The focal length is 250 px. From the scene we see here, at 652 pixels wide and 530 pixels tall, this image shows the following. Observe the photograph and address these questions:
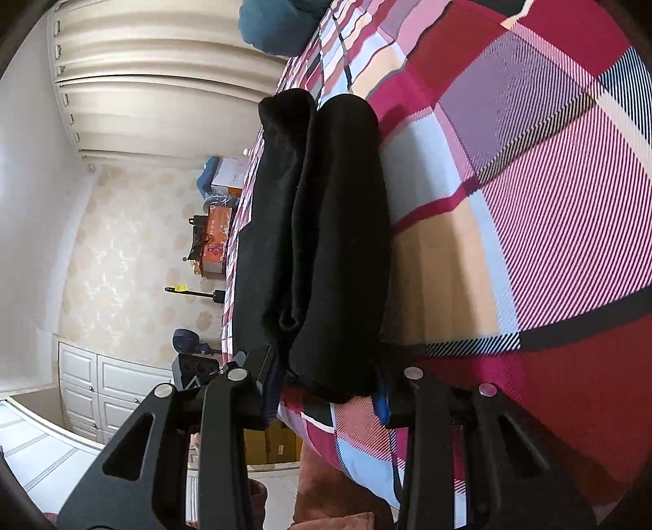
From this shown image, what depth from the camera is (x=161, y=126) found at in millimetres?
1563

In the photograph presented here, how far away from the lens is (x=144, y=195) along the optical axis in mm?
2103

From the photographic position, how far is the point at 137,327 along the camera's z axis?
5.807ft

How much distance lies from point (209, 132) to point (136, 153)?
975 mm

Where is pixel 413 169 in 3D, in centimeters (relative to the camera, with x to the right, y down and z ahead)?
(4.7, -5.0, 12.1)

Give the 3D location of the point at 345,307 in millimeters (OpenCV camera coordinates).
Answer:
(8, 17, 95)

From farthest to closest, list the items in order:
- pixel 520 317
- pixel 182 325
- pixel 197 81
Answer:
pixel 182 325, pixel 197 81, pixel 520 317

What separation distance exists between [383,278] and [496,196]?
58mm

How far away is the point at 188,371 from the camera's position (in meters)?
0.309

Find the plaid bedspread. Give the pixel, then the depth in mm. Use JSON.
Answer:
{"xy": [529, 203], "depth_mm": 62}

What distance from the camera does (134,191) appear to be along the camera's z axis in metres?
2.059

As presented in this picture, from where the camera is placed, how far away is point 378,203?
109mm

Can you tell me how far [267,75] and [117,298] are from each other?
229.3 centimetres

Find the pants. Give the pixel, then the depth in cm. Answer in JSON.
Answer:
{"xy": [326, 244], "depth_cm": 10.2}

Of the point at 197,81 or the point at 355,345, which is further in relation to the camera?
the point at 197,81

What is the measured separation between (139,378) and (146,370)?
111 mm

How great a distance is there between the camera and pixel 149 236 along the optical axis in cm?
205.1

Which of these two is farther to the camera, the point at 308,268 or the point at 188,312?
the point at 188,312

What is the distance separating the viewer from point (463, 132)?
0.091 metres
